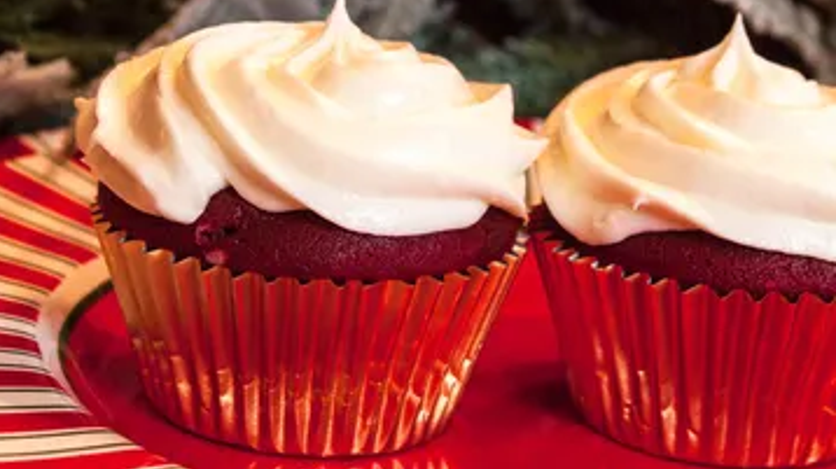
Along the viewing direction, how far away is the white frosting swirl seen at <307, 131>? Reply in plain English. 407 mm.
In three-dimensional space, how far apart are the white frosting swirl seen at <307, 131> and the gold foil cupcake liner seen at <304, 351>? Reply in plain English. 38 mm
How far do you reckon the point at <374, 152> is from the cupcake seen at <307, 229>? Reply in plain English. Straight line: 16 mm.
